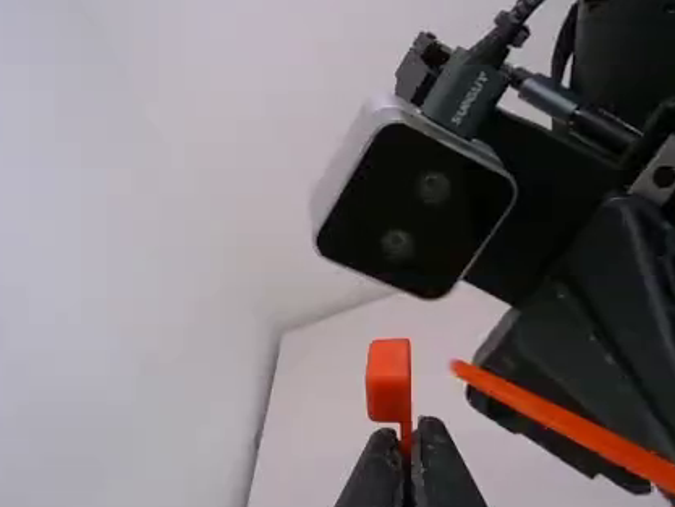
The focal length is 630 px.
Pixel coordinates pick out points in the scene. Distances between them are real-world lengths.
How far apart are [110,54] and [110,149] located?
0.157 meters

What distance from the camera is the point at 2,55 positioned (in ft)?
2.193

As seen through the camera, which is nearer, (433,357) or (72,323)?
(72,323)

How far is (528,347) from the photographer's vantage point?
0.155 meters

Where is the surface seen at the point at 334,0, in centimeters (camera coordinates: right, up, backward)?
(-0.4, 33.4, -82.5)

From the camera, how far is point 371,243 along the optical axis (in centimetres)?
15.8

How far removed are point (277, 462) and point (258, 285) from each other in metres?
0.318

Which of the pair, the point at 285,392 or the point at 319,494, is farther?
the point at 285,392

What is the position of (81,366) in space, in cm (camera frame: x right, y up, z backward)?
(-23.3, -10.4, -61.2)

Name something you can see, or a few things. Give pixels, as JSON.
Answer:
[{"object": "single cable tie", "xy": [389, 381]}]

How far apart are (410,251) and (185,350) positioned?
67.6cm

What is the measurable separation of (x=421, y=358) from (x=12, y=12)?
0.631 m

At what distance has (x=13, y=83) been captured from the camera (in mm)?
670

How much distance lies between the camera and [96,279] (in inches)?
26.82

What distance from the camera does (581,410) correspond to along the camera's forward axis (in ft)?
0.455

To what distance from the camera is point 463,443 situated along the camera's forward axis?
0.679 metres

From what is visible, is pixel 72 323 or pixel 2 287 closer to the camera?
pixel 2 287

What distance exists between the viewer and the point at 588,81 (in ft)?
0.735
